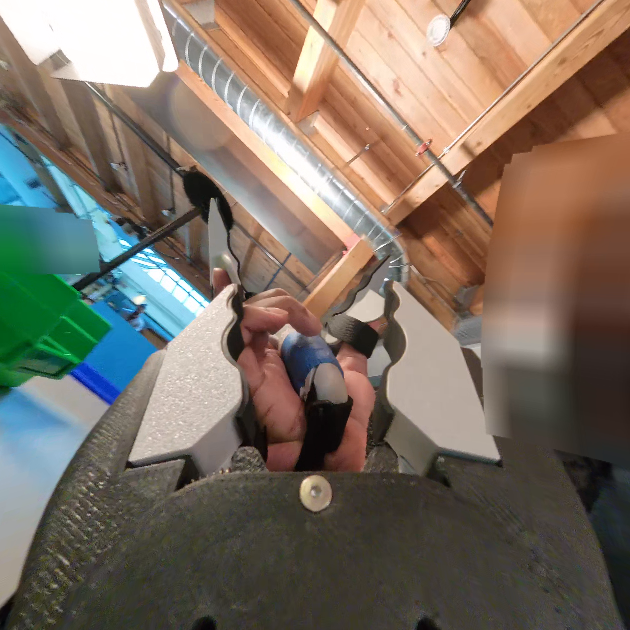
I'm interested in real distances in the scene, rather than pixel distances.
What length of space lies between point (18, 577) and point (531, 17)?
2583mm

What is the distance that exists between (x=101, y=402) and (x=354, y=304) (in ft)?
1.699

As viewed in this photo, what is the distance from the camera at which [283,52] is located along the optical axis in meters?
2.295

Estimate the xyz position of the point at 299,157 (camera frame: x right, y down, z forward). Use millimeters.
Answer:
(-119, -1171, 1972)

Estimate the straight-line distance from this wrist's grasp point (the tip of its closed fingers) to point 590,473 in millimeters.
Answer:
241

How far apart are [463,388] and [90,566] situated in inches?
3.53

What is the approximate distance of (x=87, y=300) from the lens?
12.869 feet

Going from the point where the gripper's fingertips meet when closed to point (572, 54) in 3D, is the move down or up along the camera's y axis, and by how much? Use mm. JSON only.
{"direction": "up", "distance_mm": 1208}

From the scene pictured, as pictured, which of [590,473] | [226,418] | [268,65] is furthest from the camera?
[268,65]

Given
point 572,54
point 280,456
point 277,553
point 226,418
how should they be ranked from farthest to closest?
point 572,54
point 280,456
point 226,418
point 277,553

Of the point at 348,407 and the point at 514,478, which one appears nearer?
the point at 514,478

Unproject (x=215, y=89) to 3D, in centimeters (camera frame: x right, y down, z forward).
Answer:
(-73.3, -165.7, 193.9)

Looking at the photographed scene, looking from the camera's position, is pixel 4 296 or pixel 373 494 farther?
pixel 4 296

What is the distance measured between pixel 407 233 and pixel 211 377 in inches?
118.56

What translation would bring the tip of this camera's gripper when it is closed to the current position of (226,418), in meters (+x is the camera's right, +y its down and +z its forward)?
(-0.023, 0.043, -0.084)

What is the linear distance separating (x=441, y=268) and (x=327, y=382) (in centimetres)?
309.0

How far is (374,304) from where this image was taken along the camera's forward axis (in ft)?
0.745

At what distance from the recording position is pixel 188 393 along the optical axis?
7.5cm

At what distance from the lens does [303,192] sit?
2515 millimetres

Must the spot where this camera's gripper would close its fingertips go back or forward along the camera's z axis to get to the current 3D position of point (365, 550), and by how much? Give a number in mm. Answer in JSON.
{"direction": "back", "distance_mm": 109}

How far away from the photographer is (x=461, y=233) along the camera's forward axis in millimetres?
2518

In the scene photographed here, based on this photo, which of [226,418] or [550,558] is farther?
[226,418]

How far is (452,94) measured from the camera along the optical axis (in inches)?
73.24

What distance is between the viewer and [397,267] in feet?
7.124

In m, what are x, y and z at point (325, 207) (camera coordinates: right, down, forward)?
(0.104, -1.022, 2.505)

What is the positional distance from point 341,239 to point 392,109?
3.674ft

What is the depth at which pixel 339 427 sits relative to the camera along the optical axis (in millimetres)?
136
